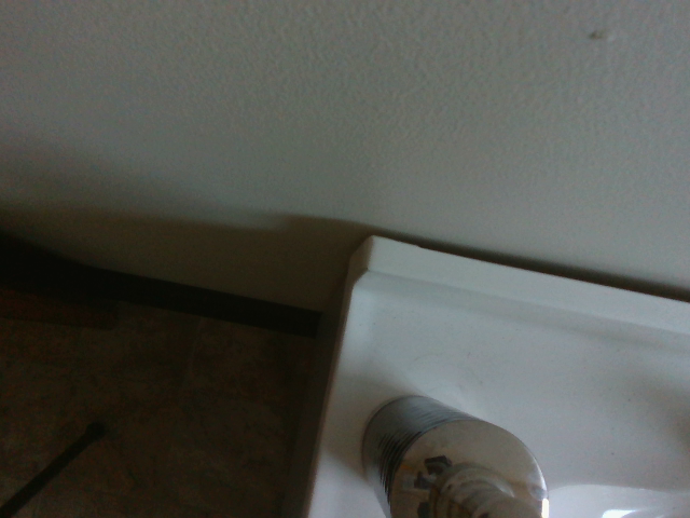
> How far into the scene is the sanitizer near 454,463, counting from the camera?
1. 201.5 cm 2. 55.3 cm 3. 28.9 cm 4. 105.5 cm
3
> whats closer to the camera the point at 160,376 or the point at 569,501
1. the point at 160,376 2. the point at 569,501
2
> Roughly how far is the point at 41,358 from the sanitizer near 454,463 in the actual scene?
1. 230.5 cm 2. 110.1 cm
2
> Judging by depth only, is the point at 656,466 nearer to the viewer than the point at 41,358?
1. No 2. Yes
2
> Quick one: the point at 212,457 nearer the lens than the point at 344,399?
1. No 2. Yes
1
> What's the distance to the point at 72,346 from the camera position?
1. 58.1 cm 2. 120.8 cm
2
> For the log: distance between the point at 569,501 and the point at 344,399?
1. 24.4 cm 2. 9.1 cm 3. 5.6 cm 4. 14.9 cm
4
